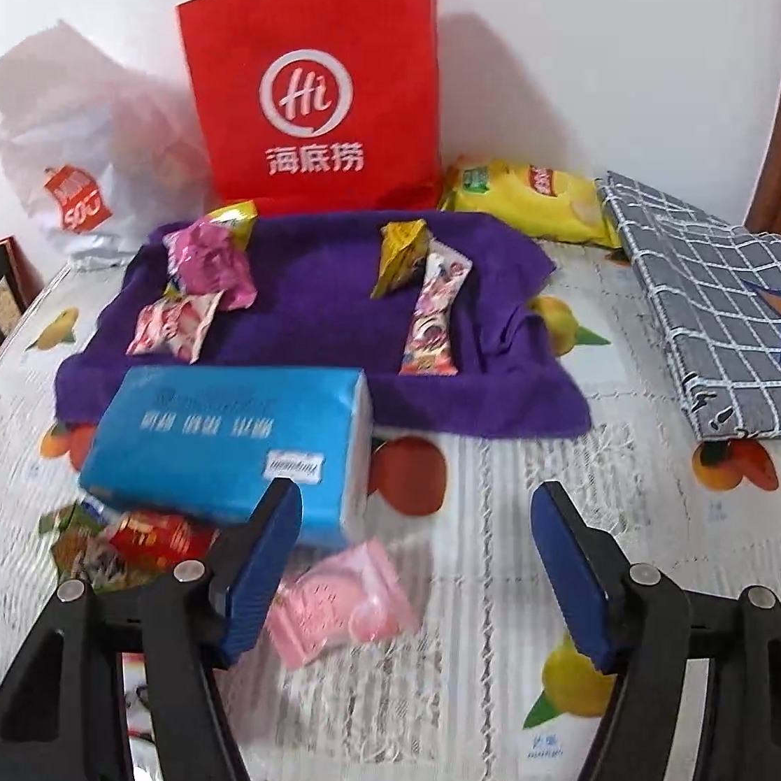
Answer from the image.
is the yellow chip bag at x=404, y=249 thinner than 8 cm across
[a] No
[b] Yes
[b]
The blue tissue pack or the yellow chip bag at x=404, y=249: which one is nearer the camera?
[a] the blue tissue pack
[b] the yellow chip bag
[a]
